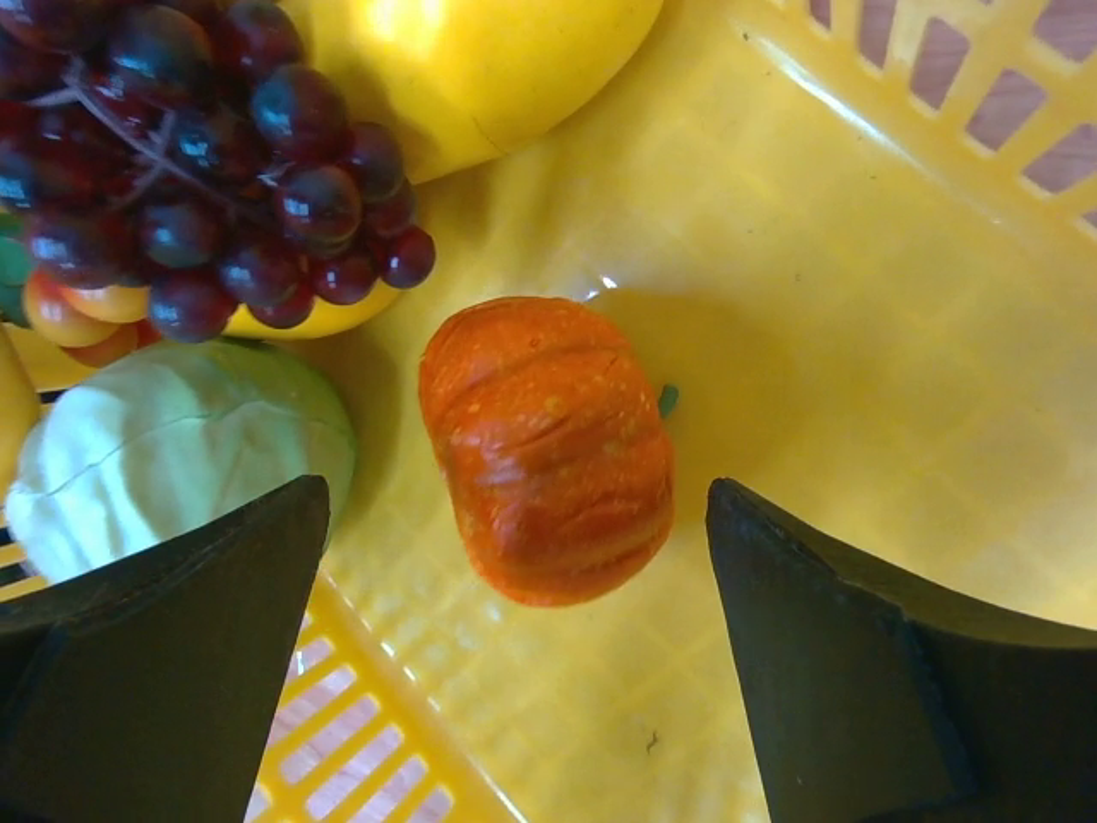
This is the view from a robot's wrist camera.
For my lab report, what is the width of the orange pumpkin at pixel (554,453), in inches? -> 2.0 inches wide.
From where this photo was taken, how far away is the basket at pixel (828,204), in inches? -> About 6.6 inches from the camera.
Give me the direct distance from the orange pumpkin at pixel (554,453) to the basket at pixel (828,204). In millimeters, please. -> roughly 96 millimeters
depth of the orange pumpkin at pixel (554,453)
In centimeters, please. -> The depth is 14.0 centimeters.
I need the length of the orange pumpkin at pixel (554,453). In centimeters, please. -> Roughly 7.3 centimeters.
